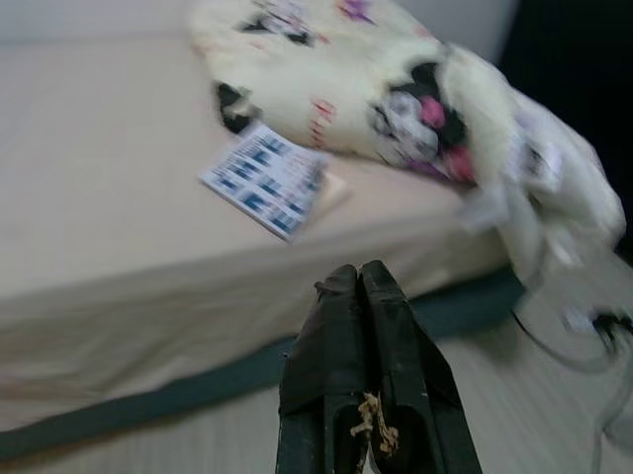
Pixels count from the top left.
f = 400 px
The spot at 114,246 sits 0.55 m from the camera.
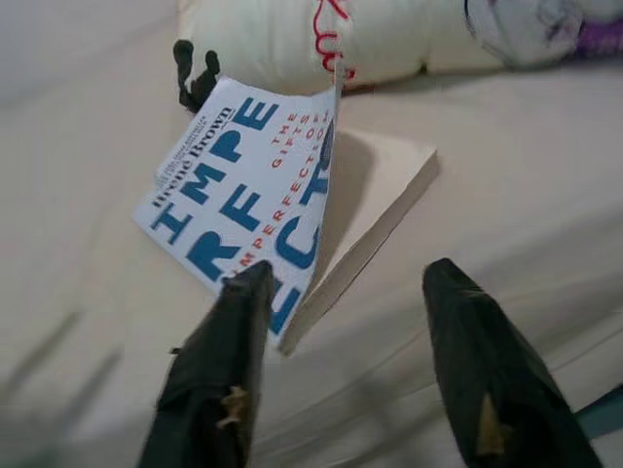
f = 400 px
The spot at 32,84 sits 0.88 m from the camera.
